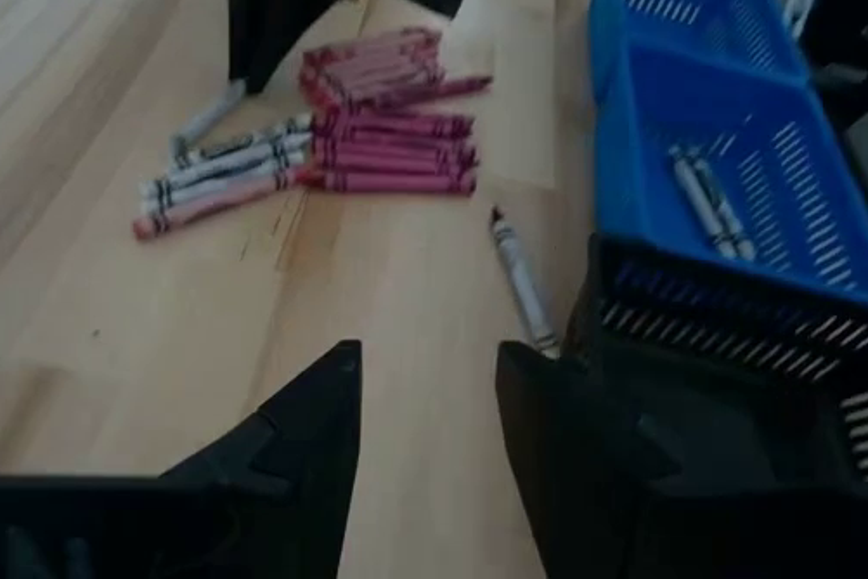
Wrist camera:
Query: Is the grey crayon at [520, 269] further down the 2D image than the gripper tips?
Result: No.
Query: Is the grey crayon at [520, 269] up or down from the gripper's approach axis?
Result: In the gripper frame, the vertical direction toward the grey crayon at [520, 269] is down.
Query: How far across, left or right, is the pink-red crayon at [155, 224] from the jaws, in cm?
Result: 11.4 centimeters left to line up with the pink-red crayon at [155, 224].
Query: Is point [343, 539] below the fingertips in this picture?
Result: Yes.
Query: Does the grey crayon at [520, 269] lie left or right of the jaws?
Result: I'd say right.
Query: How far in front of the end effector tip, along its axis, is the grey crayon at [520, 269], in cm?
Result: 15.8 centimeters more.
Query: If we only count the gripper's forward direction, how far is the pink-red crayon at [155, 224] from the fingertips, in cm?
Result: 14.8 centimeters in the pointing direction.
